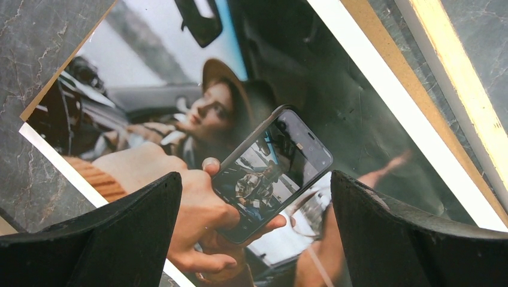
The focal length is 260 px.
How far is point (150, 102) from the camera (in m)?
0.229
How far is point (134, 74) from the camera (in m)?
0.223
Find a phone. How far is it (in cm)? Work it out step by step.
Location: (281, 159)
Edge pixels: (236, 148), (287, 205)
Size in the image = √((287 − 236)² + (205 − 148)²) = 76 px
True size ≈ 7.1 cm
Depth = focal length × true size / size in the image = 260 × 7.1 / 76 = 24.3 cm
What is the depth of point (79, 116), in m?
0.244
